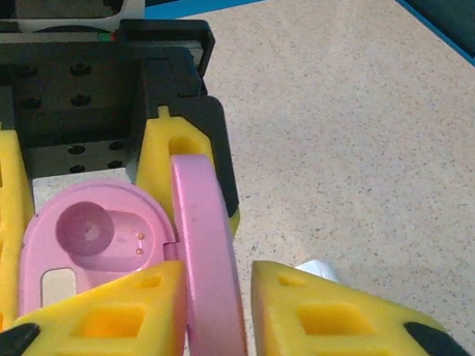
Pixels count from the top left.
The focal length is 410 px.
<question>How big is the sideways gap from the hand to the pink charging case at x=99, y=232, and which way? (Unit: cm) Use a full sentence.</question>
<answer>Measured sideways from the fingers, the position of the pink charging case at x=99, y=232 is 3.2 centimeters left.</answer>
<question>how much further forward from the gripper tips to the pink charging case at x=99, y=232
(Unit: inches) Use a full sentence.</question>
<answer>The pink charging case at x=99, y=232 lies ahead of the gripper tips, along the gripper axis, by 0.7 inches.</answer>
